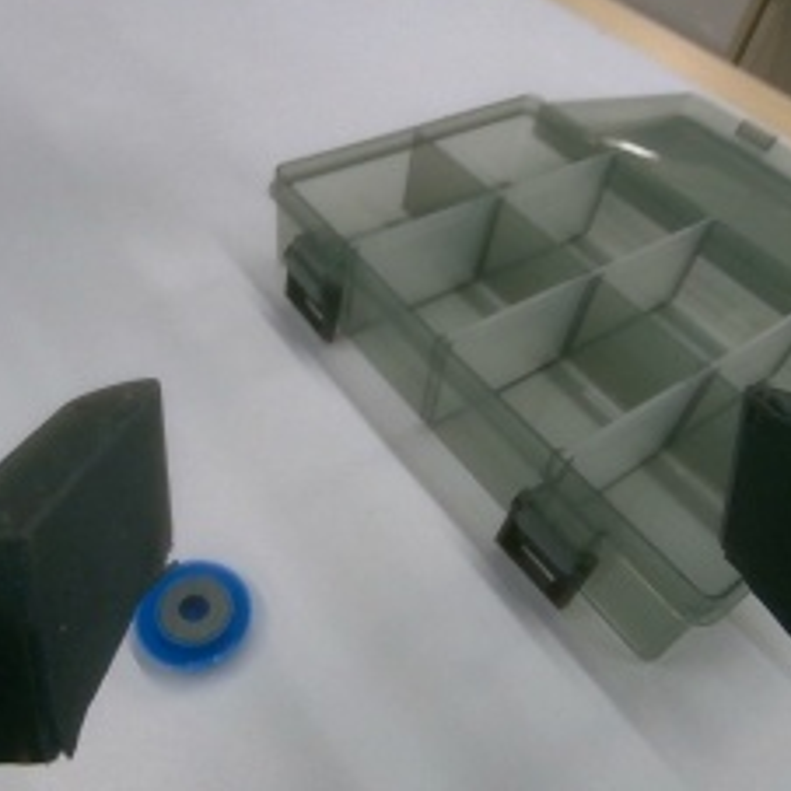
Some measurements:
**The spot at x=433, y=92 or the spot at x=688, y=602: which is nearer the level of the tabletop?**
The spot at x=433, y=92

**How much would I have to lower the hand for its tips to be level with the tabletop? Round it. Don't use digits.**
Eleven centimetres

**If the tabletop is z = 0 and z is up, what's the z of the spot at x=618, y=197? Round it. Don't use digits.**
Three centimetres

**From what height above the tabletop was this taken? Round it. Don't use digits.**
Nineteen centimetres

